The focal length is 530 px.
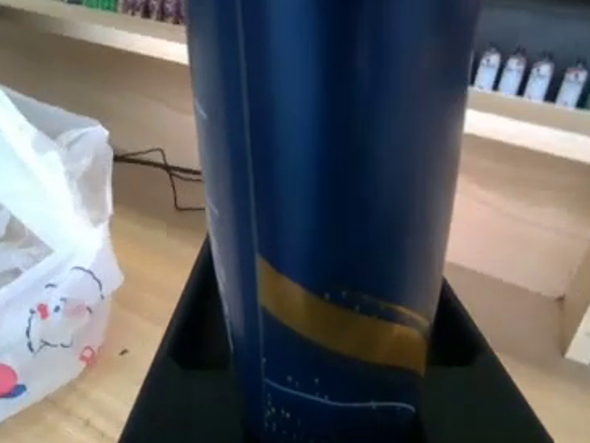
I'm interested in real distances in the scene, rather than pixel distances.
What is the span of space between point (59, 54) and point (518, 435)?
80.2 centimetres

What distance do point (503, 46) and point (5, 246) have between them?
79.64 inches

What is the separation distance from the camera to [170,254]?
1.666 ft

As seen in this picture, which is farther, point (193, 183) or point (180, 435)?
point (193, 183)

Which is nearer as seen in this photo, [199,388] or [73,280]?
[199,388]

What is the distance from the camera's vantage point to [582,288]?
1.580ft

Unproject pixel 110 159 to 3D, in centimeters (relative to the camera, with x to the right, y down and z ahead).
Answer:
(-15.1, -5.1, 42.9)

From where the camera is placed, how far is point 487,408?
0.071 m

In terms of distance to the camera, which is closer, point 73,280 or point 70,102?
point 73,280

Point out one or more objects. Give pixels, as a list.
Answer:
- blue tube [335, 165]

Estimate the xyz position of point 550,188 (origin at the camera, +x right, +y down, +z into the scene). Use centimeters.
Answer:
(24.3, -3.1, 52.2)

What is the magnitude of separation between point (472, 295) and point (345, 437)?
498 millimetres

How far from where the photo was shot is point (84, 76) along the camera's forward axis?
0.730 metres

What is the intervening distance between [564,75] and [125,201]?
189.0 centimetres

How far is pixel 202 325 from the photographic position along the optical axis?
0.088 metres

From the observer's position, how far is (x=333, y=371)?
0.062 metres

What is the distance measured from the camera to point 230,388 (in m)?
0.075

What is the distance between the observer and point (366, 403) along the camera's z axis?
0.207ft
